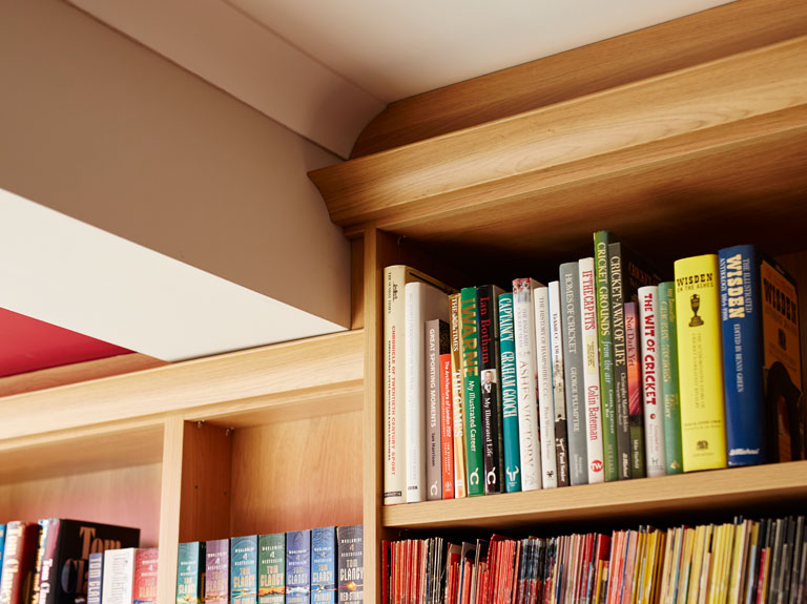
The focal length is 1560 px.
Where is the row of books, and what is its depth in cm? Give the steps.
Position in the image: (588, 373)
Edges: (387, 398), (800, 351)
Size in pixels = sqrt((800 - 387)^2 + (398 - 351)^2) = 416 px
True size ≈ 46.3 cm
Depth = focal length * true size / size in pixels = 1560 * 46.3 / 416 = 173.6 cm
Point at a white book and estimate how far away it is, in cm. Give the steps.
Position in the image: (591, 372)
Edges: (586, 258), (597, 481)
Size in pixels = sqrt((597 - 586)^2 + (481 - 258)^2) = 223 px
True size ≈ 24.7 cm
Depth = focal length * true size / size in pixels = 1560 * 24.7 / 223 = 172.8 cm
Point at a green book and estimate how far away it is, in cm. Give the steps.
Position in the image: (606, 355)
Edges: (600, 231), (611, 479)
Size in pixels = sqrt((611 - 600)^2 + (479 - 231)^2) = 248 px
True size ≈ 27.4 cm
Depth = focal length * true size / size in pixels = 1560 * 27.4 / 248 = 172.4 cm
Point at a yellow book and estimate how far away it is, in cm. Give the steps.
Position in the image: (700, 363)
Edges: (696, 256), (704, 469)
Size in pixels = sqrt((704 - 696)^2 + (469 - 256)^2) = 213 px
True size ≈ 22.7 cm
Depth = focal length * true size / size in pixels = 1560 * 22.7 / 213 = 166.3 cm
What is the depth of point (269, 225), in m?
1.849
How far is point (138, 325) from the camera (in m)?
1.937
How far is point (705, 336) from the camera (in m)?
1.675
